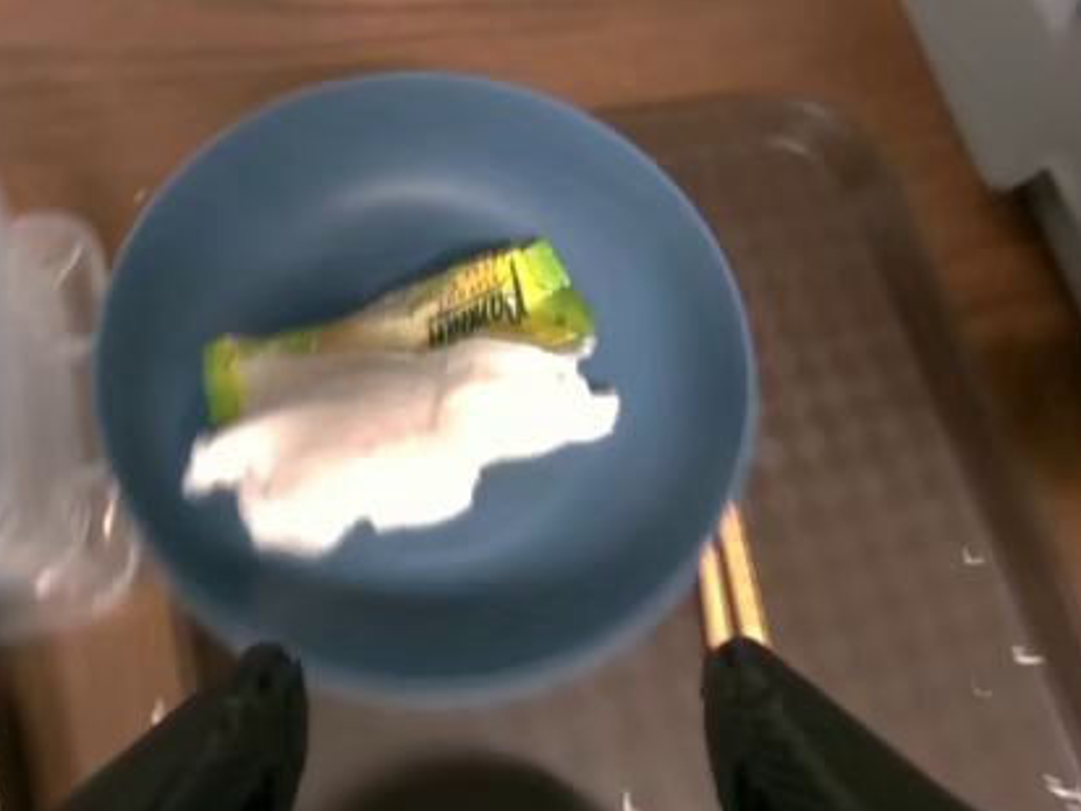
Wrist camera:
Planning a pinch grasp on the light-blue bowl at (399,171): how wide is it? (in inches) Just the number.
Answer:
7.8
